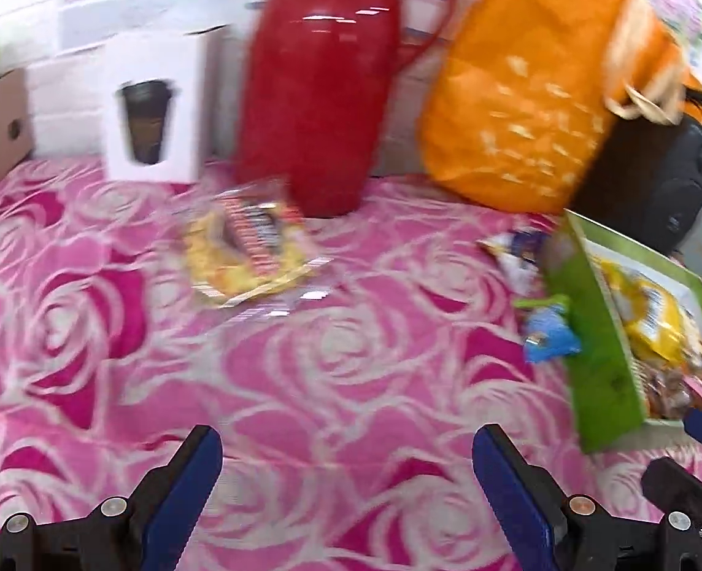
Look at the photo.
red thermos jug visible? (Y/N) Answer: Y.
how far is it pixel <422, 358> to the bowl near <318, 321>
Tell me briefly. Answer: I can't find the bowl in this picture.
